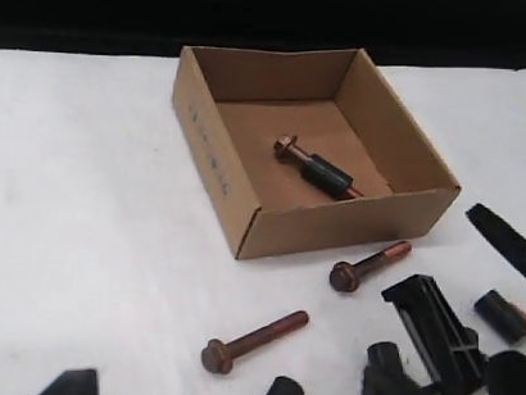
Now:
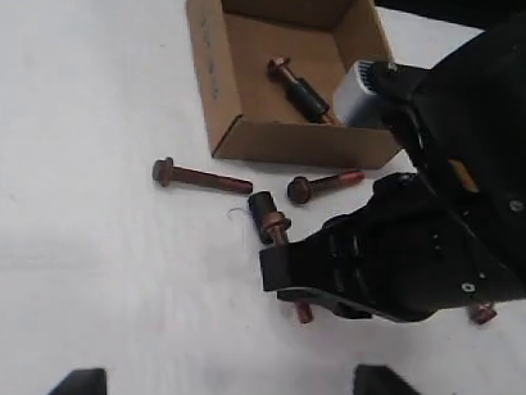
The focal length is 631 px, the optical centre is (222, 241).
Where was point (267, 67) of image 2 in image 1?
[274, 148]
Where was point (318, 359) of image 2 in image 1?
out of view
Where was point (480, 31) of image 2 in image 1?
[487, 69]
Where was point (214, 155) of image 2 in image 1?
[238, 257]
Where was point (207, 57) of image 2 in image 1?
[207, 151]
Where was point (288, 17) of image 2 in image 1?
[284, 94]
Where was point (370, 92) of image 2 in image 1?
moved
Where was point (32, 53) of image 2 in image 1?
[14, 186]
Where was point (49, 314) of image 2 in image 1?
out of view
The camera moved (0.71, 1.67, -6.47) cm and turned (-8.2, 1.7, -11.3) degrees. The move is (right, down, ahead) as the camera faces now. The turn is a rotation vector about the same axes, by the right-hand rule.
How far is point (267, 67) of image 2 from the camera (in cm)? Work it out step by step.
In image 1: (274, 148)
Lens distortion: small
Corrected for the turn = (274, 148) rotated by (8.2, -1.7, 11.3) degrees = (283, 65)
Parallax in x = 283 - 267 = 16 px
Pixels from centre = 283 - 222 = 61 px
Depth = (focal length * move right - pixels from centre * move ahead) / parallax = (631 * 0.71 - 61 * (-6.47)) / 16 = (448.01 - (-394.67)) / 16 = 842.68 / 16 = 52.7 cm
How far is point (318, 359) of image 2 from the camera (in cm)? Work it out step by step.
In image 1: out of view, so can't triangulate
Depth ~ 41.2 cm
